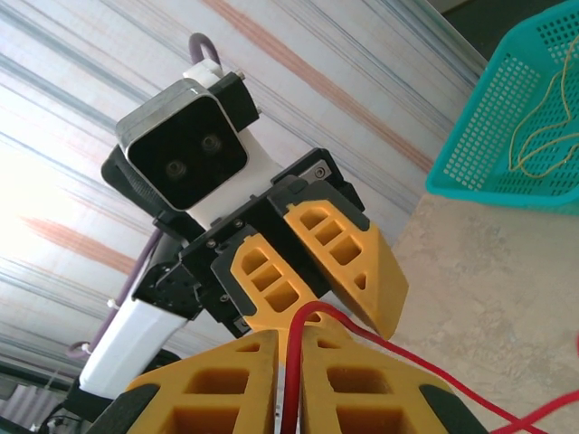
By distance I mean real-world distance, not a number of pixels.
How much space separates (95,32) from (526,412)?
0.860 metres

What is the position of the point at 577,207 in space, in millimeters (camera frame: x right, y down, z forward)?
(357, -9, 434)

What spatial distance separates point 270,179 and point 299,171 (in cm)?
1.7

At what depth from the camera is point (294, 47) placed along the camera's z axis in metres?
0.722

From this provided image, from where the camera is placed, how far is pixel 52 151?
0.636 m

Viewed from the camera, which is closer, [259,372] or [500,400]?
[259,372]

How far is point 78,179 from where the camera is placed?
2.152ft

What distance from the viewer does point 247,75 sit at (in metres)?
0.707

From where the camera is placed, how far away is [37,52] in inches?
23.74

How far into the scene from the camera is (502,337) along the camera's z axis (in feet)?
1.609

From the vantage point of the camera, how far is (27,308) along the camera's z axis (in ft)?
2.207

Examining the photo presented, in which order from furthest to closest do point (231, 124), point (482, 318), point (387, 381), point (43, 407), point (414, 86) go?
point (414, 86) > point (43, 407) > point (482, 318) > point (231, 124) > point (387, 381)

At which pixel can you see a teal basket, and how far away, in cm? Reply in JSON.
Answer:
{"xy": [470, 154], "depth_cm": 63.5}

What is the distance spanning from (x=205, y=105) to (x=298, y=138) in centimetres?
63.0

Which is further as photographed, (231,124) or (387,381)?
(231,124)

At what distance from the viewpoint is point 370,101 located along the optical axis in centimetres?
78.9

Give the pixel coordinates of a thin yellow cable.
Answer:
(543, 129)

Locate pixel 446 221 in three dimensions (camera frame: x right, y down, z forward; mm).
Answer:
(309, 14, 689)

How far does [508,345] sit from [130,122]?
1.760 ft
